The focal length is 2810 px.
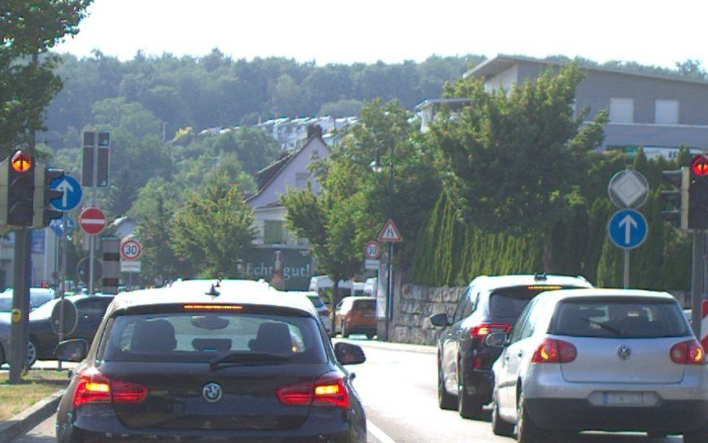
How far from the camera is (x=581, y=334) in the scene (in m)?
25.1

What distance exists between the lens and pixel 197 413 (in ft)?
50.0

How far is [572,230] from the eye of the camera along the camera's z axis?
7597 centimetres

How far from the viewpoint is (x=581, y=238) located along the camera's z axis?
78488mm

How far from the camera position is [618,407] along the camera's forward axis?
81.9ft

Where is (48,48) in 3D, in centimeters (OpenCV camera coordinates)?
(-342, -191, 3150)

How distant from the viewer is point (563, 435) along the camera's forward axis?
25338 millimetres

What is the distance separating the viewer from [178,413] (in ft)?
50.0

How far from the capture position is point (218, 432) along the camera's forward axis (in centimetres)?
1522

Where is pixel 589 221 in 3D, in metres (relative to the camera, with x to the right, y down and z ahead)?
(6.54, 0.01, 78.53)

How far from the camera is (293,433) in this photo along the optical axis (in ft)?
50.0

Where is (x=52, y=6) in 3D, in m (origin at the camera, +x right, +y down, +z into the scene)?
(-3.23, -2.29, 30.22)
